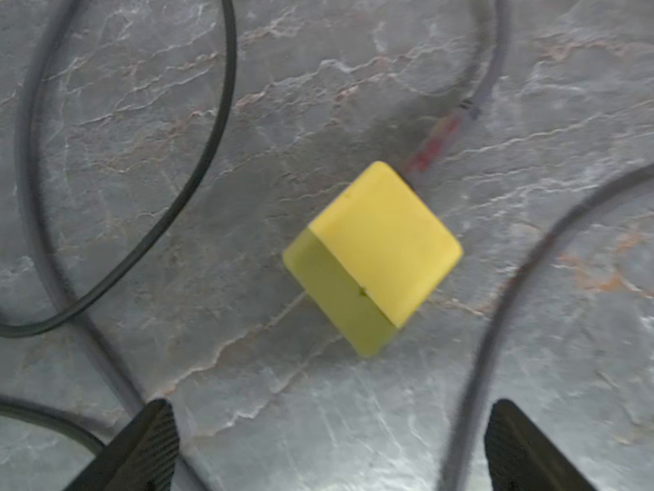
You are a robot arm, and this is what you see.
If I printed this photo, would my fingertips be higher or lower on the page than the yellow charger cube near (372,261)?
lower
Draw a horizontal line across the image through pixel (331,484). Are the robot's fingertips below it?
no
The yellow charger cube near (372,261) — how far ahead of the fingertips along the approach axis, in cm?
4.2 centimeters
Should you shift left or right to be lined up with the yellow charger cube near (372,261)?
right
